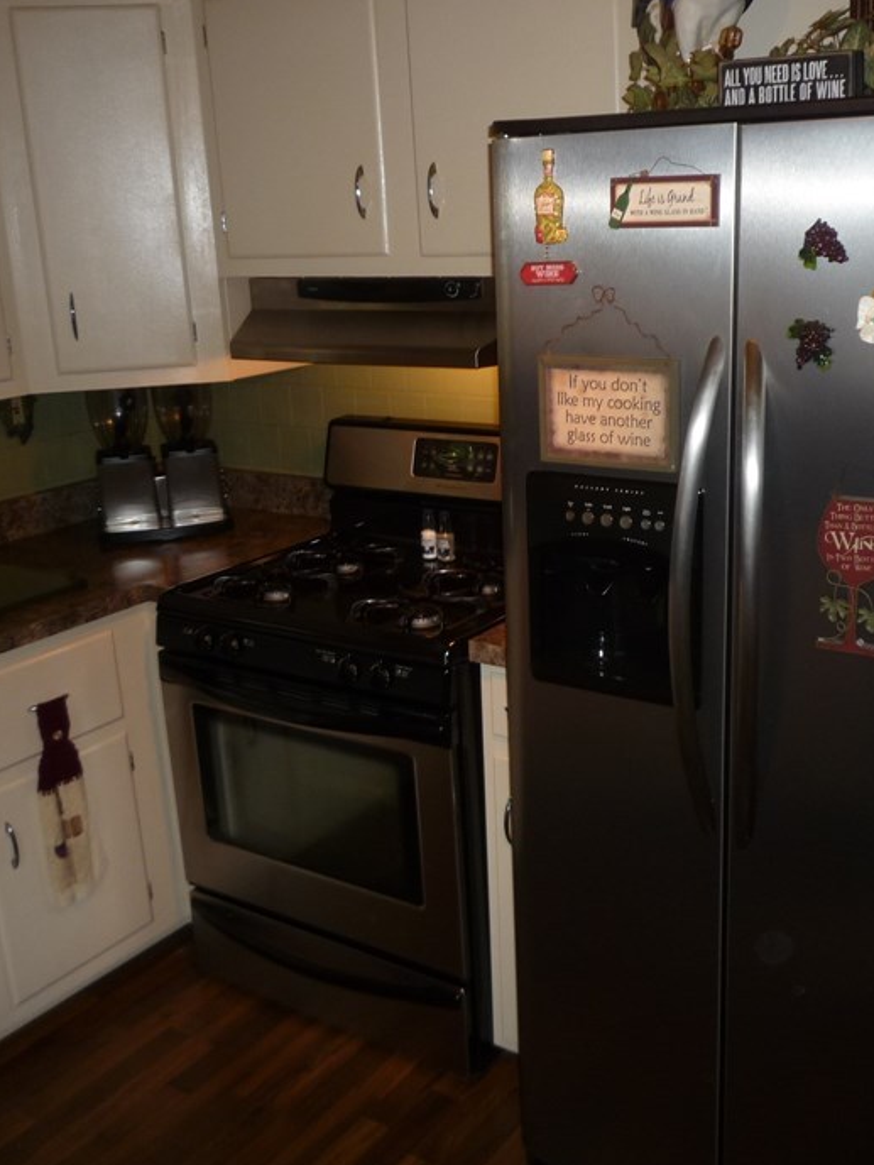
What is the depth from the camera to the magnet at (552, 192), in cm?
170.1
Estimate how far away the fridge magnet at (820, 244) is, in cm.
155.1
